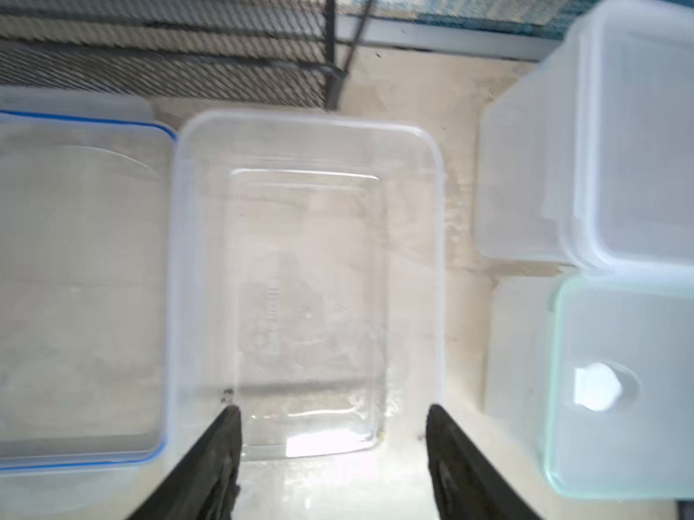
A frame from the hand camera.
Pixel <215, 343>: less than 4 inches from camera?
no
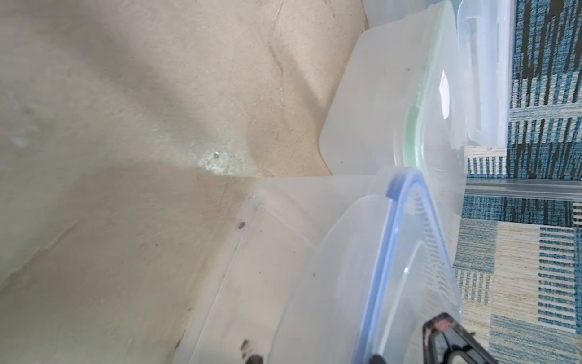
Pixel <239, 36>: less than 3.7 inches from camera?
no
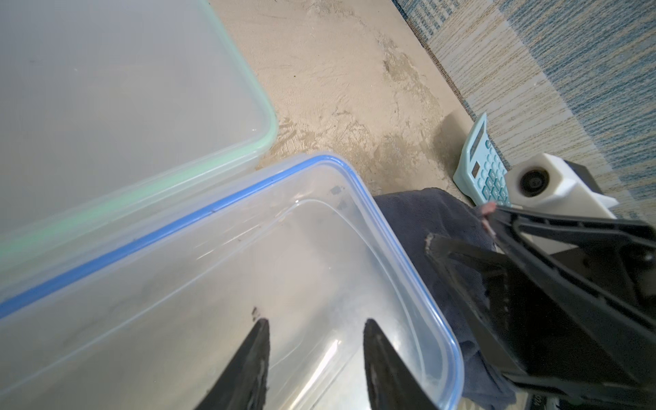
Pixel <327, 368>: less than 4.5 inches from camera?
no
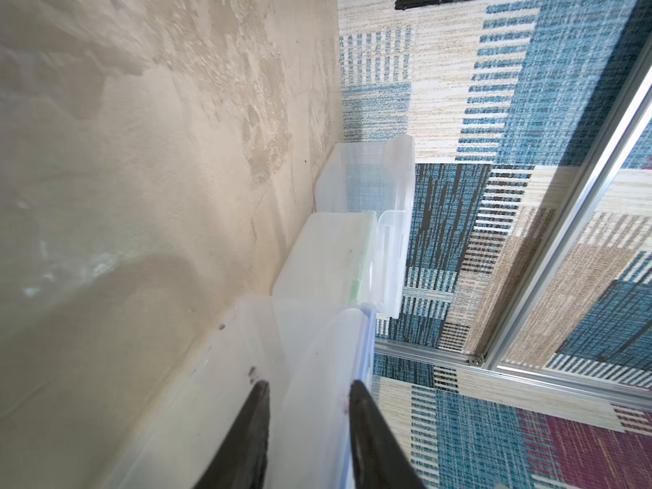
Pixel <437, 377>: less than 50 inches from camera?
yes
